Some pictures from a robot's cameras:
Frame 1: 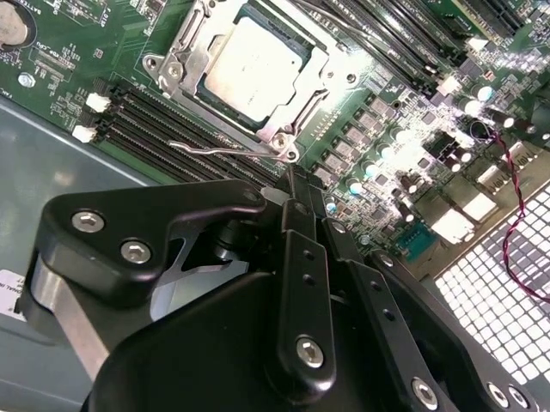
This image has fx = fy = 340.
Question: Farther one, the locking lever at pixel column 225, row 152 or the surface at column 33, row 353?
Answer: locking lever at pixel column 225, row 152

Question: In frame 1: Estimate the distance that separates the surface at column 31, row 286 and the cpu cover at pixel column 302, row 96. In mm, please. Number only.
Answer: 153

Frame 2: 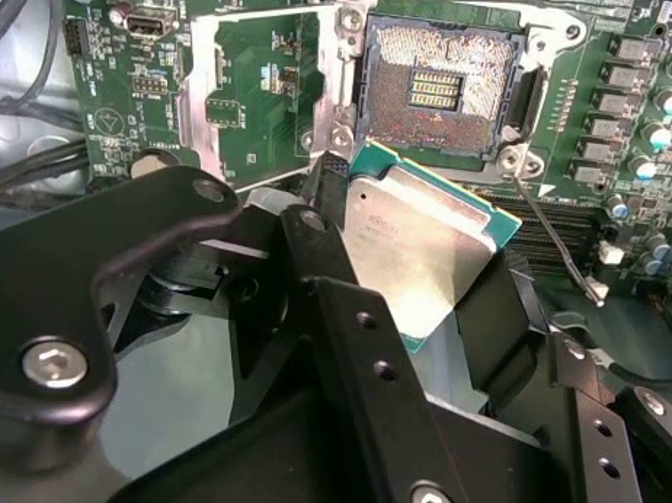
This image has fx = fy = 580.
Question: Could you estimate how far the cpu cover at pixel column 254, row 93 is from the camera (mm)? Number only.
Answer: 233

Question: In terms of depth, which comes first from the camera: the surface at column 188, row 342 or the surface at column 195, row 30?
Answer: surface at column 195, row 30

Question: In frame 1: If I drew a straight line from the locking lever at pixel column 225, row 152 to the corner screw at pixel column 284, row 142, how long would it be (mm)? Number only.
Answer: 36

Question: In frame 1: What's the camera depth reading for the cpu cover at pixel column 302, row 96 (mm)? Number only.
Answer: 188

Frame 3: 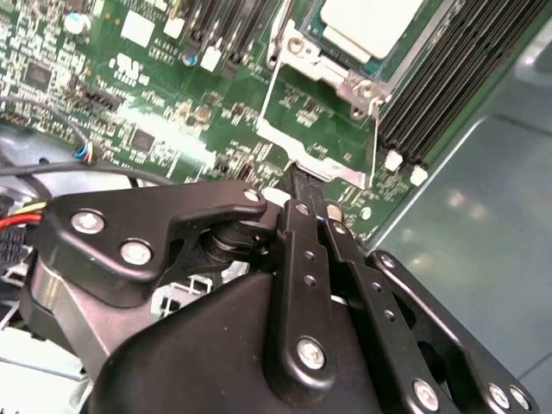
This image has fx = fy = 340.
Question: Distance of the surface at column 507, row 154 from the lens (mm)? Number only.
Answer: 174

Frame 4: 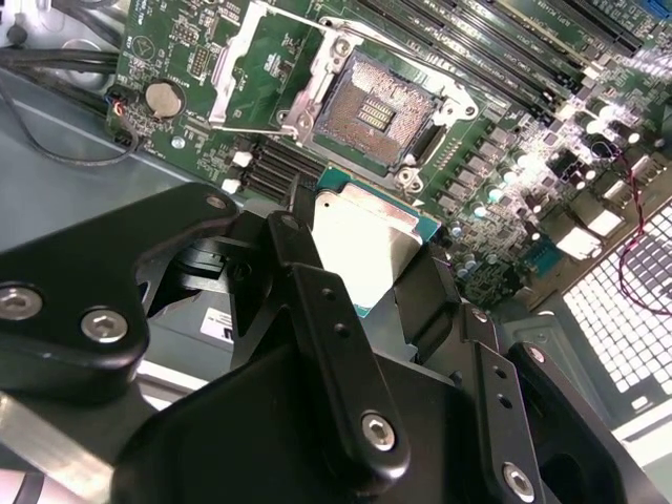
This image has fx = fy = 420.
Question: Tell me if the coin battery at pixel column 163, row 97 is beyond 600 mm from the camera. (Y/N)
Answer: N

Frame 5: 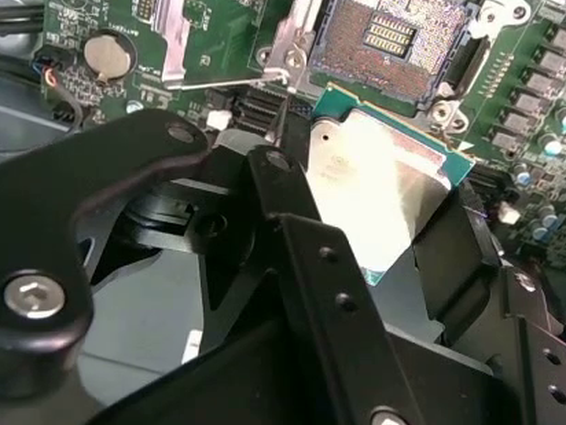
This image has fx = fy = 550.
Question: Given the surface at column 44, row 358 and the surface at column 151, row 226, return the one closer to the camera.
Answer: surface at column 44, row 358

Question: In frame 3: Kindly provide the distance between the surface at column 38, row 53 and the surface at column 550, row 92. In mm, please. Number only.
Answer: 255

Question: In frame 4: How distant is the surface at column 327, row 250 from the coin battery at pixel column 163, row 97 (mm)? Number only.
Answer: 158

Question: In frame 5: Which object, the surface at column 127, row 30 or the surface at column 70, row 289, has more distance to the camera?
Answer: surface at column 127, row 30

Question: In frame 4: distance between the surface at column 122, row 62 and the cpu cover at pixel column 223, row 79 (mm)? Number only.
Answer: 90

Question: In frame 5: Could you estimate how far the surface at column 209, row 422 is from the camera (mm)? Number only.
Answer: 67

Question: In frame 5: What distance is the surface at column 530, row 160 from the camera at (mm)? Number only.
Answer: 257

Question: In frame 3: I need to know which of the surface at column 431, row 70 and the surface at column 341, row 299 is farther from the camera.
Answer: surface at column 431, row 70

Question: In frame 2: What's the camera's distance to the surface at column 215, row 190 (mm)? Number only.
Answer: 113

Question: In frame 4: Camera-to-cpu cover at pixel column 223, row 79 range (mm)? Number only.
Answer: 185

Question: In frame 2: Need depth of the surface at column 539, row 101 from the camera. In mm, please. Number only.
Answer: 222

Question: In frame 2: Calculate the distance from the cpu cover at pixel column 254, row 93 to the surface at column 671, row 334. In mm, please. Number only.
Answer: 215

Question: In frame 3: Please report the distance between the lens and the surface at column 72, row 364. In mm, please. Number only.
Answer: 163

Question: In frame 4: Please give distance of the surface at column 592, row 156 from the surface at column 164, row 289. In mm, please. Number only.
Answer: 256

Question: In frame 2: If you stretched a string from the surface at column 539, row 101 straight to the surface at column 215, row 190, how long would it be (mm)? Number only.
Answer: 157

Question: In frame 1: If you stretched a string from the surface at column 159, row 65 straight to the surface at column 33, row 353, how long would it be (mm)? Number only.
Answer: 144

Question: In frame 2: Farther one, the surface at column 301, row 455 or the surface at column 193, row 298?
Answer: surface at column 193, row 298

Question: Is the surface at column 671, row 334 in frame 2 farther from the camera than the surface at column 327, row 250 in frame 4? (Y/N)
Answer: Y

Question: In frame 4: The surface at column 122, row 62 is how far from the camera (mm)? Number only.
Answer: 233

